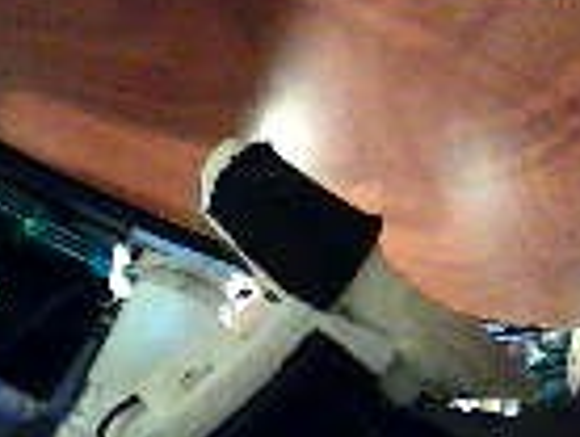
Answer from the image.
i need the depth for the surface at (2, 98)
Roughly is fine. 97 mm
Let me know the depth of the surface at (178, 313). Roughly is fine. 290 mm
Compute the depth of the surface at (355, 170) in camera coordinates. Roughly is fine. 120 mm
Compared with the surface at (23, 48), is the surface at (2, 325) closer to the camera? nope
How far is the surface at (262, 56) from where the picture was taken? Roughly is fine. 85 mm
